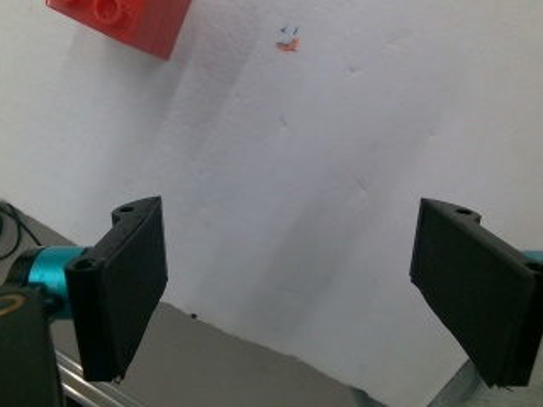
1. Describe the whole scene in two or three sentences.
Two black gripper jaws reach in from the left and right over a pale, slightly marked surface. Part of a red studded toy brick shows at the top left, and a small orange and blue mark lies near the top middle. Along the bottom, the pale surface ends at an uneven edge with a grey area beyond it.
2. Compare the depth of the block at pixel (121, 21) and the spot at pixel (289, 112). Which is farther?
spot at pixel (289, 112)
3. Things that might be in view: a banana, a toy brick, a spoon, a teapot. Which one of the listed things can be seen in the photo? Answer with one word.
Brick
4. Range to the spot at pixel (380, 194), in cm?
16.3
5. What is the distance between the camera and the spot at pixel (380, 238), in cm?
16.8
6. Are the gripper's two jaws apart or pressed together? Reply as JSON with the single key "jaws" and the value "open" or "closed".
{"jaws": "open"}
